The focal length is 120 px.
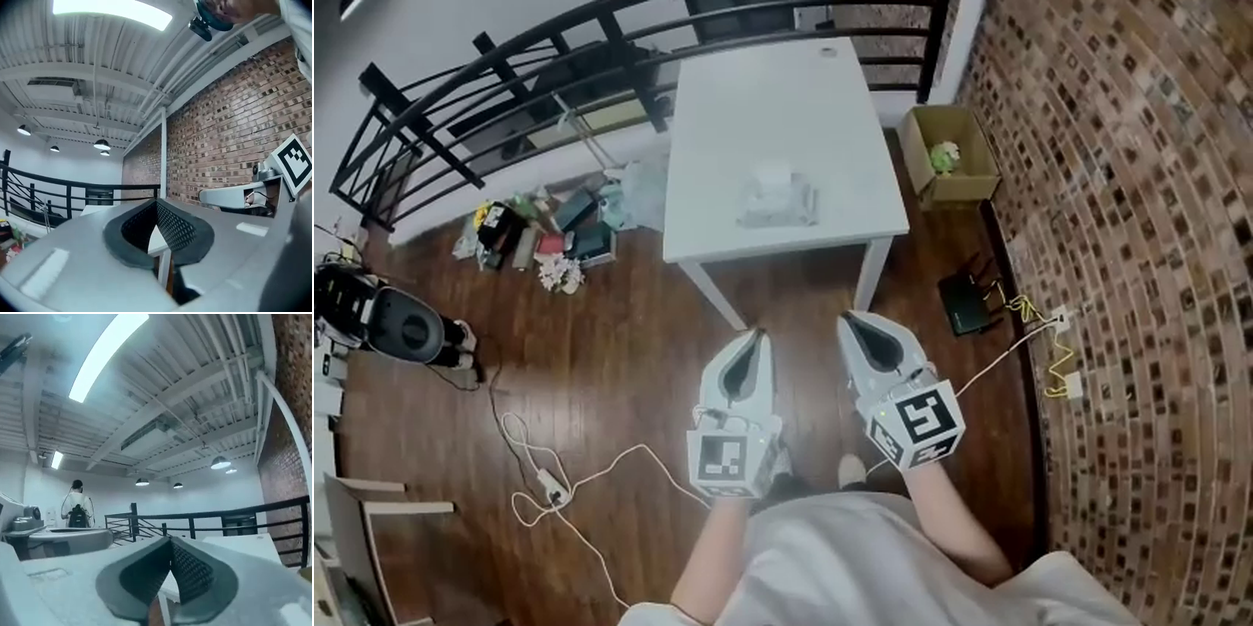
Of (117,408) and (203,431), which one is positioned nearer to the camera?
(117,408)

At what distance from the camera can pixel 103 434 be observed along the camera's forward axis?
9.645 ft

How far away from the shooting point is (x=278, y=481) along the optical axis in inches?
72.22

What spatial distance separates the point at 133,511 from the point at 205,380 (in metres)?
4.239

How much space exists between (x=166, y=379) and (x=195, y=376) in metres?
0.460

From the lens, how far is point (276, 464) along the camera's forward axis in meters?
1.821

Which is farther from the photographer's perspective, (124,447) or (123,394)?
(124,447)

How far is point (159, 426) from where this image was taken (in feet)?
8.131

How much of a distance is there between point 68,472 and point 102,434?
7.791 ft

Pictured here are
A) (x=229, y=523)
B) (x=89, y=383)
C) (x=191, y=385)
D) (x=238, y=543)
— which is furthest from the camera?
(x=229, y=523)

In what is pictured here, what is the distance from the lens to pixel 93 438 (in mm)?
3076

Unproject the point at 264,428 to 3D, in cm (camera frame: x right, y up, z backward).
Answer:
(253.8, 105.1, -201.6)

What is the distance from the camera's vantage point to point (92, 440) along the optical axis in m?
3.128

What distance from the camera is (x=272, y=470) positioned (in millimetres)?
2223

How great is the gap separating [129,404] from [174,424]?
3.671 ft

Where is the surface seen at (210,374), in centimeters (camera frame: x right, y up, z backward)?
(71.1, 135.7, -127.6)

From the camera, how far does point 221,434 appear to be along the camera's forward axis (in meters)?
2.893

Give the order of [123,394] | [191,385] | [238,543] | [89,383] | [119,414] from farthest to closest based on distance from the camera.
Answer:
[119,414] → [123,394] → [191,385] → [89,383] → [238,543]

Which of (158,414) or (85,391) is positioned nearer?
(85,391)

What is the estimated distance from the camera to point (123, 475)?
551.6 centimetres

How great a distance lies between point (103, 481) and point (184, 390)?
4566mm

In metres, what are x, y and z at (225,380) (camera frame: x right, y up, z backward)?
(1.150, 1.617, -1.557)

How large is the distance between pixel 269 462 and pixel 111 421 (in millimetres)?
4176
